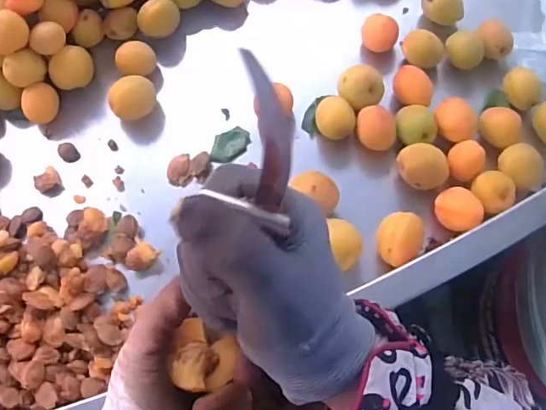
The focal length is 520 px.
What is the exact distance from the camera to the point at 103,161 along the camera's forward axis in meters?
0.491

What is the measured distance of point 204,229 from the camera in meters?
0.190

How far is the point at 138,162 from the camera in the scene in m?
0.501

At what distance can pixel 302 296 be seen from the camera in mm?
210

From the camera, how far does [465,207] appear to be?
0.435m

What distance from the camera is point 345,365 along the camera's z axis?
0.235 meters

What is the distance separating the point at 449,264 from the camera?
15.63 inches

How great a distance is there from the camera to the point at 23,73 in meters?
0.470

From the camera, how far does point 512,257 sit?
0.590 metres
